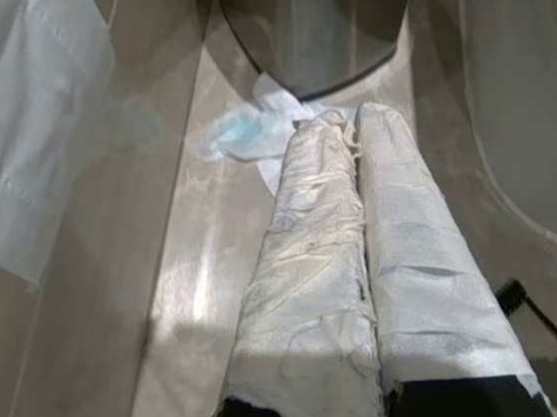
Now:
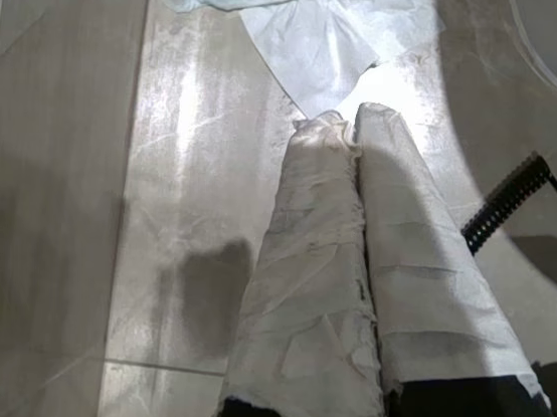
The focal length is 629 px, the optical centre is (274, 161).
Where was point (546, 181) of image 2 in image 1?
[523, 302]
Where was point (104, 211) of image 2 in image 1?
[132, 329]
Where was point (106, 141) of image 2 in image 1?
[141, 258]
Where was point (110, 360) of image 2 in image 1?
out of view
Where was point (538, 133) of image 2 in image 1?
[513, 261]
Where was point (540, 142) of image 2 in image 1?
[516, 269]
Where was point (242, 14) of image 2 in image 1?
[258, 164]
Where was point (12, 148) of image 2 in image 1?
[79, 235]
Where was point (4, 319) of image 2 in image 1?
[54, 380]
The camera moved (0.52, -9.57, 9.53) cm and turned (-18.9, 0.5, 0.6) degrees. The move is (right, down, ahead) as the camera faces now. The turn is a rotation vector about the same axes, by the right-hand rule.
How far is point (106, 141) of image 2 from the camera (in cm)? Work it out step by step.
Same point in image 1: (141, 258)
Lens distortion: small
Without the rotation = (141, 258) rotated by (18.9, -0.5, -0.6) degrees = (135, 50)
Shift in y = 50 − 141 = -91 px
Pixels from centre = 50 − 161 = -111 px
Depth = (focal length × move down − pixels from centre × move ahead) ÷ shift = (629 × (-9.57) − (-111) × 9.53) ÷ (-91) = (-6019.53 − (-1057.83)) ÷ (-91) = -4961.7 ÷ (-91) = 54.5 cm
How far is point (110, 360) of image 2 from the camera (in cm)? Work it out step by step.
Same point in image 1: out of view, so can't triangulate
Depth by eye ≈ 60.9 cm
